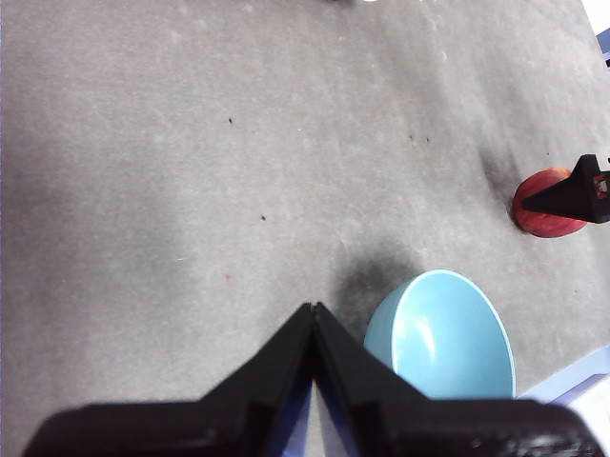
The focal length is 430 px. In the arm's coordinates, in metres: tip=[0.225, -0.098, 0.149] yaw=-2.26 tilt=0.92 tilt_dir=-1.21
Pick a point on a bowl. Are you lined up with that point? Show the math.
Bowl: at (443, 338)
Where the gripper would land if lowered vertically: (170, 372)
Gap right in the picture ≈ 0.212 m
Gap up in the picture ≈ 0.035 m
Picture right, in the arm's axes = (cos(yaw), sin(yaw)) = (cos(-2.26), sin(-2.26)) = (-0.636, -0.772)
Picture up, in the arm's axes = (-sin(yaw), cos(yaw)) = (0.772, -0.636)
Move = gap right * picture right + gap up * picture up = 0.212 * (-0.636, -0.772) + 0.035 * (0.772, -0.636) = (-0.108, -0.186) m
New position = tip + move = (0.225, -0.098) + (-0.108, -0.186) = (0.117, -0.284) m
Length of the move = sqrt((-0.108)^2 + (-0.186)^2) = 0.215 m
Lined up (within 0.02 m)? 0.215 >= 0.02, so no
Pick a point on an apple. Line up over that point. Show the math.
Apple: at (546, 225)
Where the gripper would land if lowered vertically: (170, 372)
Gap right in the picture ≈ 0.367 m
Gap up in the picture ≈ 0.162 m
Picture right, in the arm's axes = (cos(yaw), sin(yaw)) = (cos(-2.26), sin(-2.26)) = (-0.636, -0.772)
Picture up, in the arm's axes = (-sin(yaw), cos(yaw)) = (0.772, -0.636)
Move = gap right * picture right + gap up * picture up = 0.367 * (-0.636, -0.772) + 0.162 * (0.772, -0.636) = (-0.108, -0.386) m
New position = tip + move = (0.225, -0.098) + (-0.108, -0.386) = (0.117, -0.484) m
Length of the move = sqrt((-0.108)^2 + (-0.386)^2) = 0.401 m
Lined up before moving (within 0.02 m)? 0.401 >= 0.02, so no
